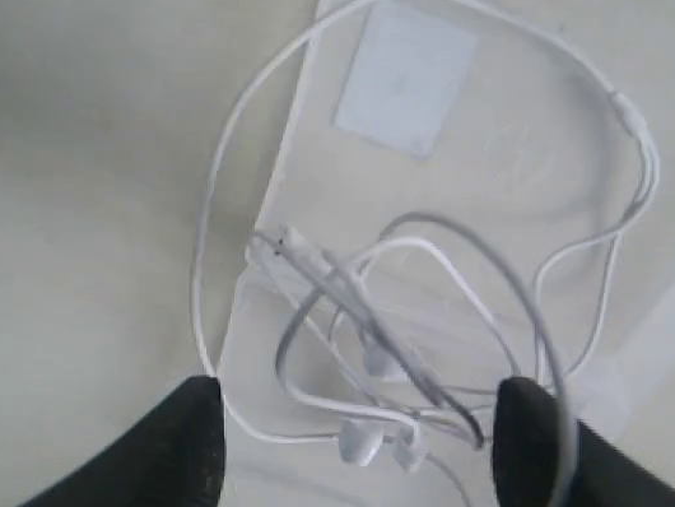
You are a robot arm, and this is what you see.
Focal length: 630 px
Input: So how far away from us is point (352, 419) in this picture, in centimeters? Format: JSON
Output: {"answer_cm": 20.1}
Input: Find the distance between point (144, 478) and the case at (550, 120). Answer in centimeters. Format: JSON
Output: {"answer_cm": 11.4}
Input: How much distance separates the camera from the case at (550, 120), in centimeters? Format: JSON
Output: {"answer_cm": 14.4}
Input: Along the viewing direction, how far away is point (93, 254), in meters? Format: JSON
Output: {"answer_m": 0.187}
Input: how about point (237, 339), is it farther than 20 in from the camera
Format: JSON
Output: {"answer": false}
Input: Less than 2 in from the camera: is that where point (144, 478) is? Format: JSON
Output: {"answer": false}
